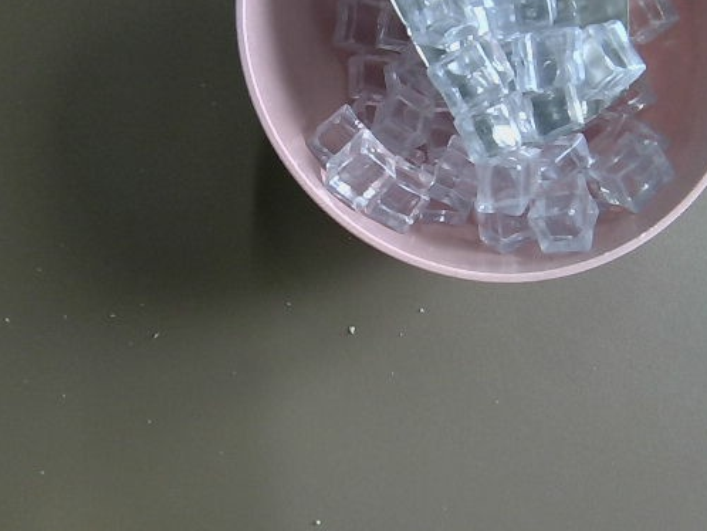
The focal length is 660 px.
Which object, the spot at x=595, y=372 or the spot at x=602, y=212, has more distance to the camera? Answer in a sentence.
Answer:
I think the spot at x=595, y=372.
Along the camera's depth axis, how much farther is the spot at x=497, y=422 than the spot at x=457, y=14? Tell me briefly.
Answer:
Just about 9.7 centimeters.
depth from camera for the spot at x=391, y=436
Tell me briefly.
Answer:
34.2 centimeters, roughly.
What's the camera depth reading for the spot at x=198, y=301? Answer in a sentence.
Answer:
It's 33.8 centimeters away.
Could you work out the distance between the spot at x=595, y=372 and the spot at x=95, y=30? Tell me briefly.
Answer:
Roughly 31.1 centimeters in a straight line.
